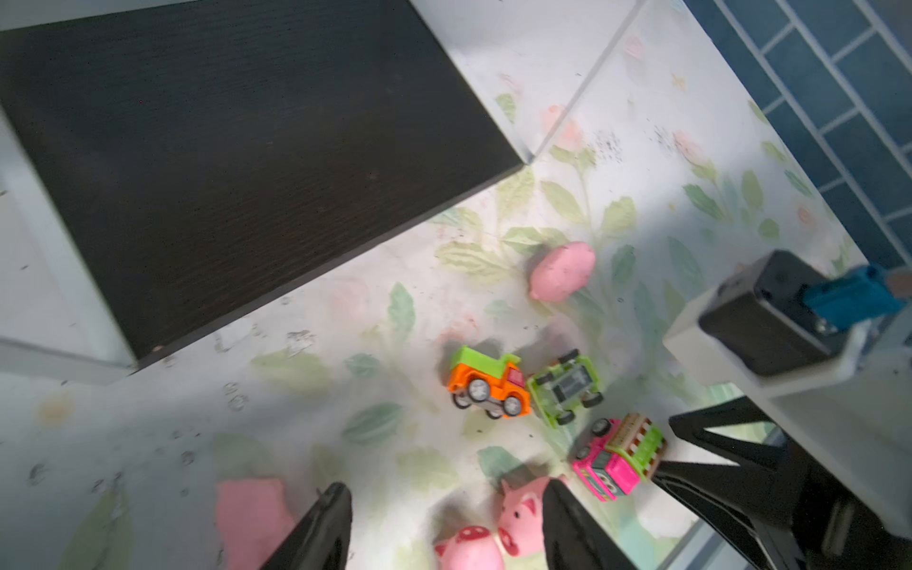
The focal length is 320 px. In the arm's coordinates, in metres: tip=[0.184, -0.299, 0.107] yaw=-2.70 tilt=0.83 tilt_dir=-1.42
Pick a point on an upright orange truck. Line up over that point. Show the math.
Upright orange truck: pixel (488, 385)
Where the gripper would land: (396, 453)
Error right in the picture: about 0.045 m
Error up in the picture: about 0.034 m
Picture right, in the arm's axes = (cos(yaw), sin(yaw)) = (cos(-2.70), sin(-2.70)) = (-0.904, -0.427)
Picture up, in the arm's axes = (-sin(yaw), cos(yaw)) = (0.427, -0.904)
Move = error right * picture right + error up * picture up = 0.045 * (-0.904, -0.427) + 0.034 * (0.427, -0.904) = (-0.026, -0.050) m
Goal = tip + move = (0.184, -0.299) + (-0.026, -0.050) = (0.158, -0.349) m
Distance to move = sqrt((-0.026)^2 + (-0.050)^2) = 0.056 m
Lined up before moving (within 0.02 m)? 0.056 >= 0.02, so no
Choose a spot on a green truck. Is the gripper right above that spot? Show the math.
Green truck: pixel (566, 390)
Where the gripper would land: (396, 453)
Error right in the picture: about 0.092 m
Error up in the picture: about 0.032 m
Picture right, in the arm's axes = (cos(yaw), sin(yaw)) = (cos(-2.70), sin(-2.70)) = (-0.904, -0.427)
Picture up, in the arm's axes = (-sin(yaw), cos(yaw)) = (0.427, -0.904)
Move = error right * picture right + error up * picture up = 0.092 * (-0.904, -0.427) + 0.032 * (0.427, -0.904) = (-0.070, -0.068) m
Goal = tip + move = (0.184, -0.299) + (-0.070, -0.068) = (0.114, -0.367) m
Distance to move = sqrt((-0.070)^2 + (-0.068)^2) = 0.098 m
Lined up (within 0.02 m)? 0.098 >= 0.02, so no
